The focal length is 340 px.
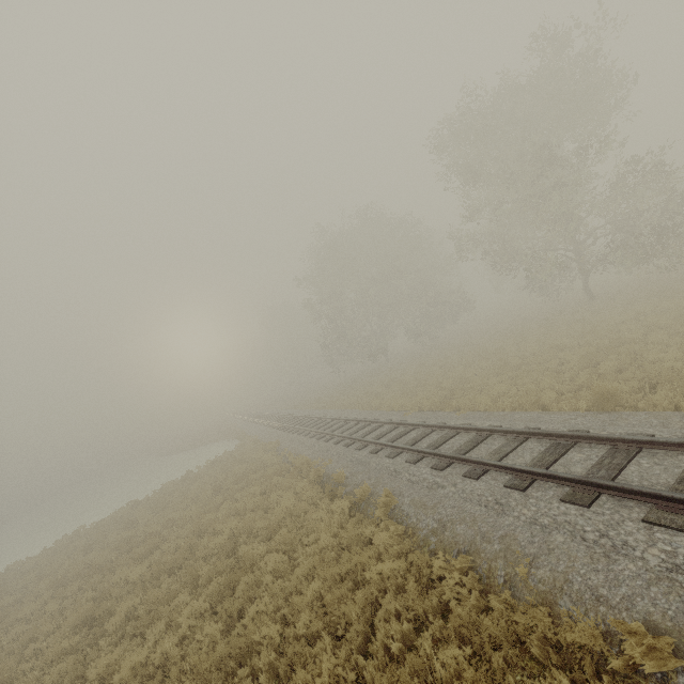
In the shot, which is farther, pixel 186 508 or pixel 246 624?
pixel 186 508

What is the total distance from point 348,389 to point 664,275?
25129 millimetres

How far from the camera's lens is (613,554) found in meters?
4.83

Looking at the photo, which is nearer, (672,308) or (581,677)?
(581,677)

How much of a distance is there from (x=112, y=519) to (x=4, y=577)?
16.7ft

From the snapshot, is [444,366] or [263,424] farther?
[263,424]

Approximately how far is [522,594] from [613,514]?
189 centimetres

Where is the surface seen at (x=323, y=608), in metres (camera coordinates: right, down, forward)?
(-0.35, 5.05, 6.48)

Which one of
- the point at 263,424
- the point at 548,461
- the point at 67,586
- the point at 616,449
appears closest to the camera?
the point at 616,449

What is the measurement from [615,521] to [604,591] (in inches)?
46.4

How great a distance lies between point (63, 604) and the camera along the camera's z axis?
11930mm

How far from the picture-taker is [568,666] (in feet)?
13.7

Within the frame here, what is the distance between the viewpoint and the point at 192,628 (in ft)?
24.5

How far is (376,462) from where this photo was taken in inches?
456

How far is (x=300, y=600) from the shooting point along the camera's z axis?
21.8 ft

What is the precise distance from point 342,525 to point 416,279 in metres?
33.9

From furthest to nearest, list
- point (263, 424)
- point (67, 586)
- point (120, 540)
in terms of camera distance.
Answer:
point (263, 424) → point (120, 540) → point (67, 586)

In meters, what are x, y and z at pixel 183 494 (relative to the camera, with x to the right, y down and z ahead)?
(-9.37, 8.99, 20.19)

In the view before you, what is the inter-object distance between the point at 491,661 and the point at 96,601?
478 inches

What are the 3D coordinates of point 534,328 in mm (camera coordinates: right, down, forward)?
(12947, -897, 22953)

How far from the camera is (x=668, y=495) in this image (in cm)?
493

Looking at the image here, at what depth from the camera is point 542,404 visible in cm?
1136
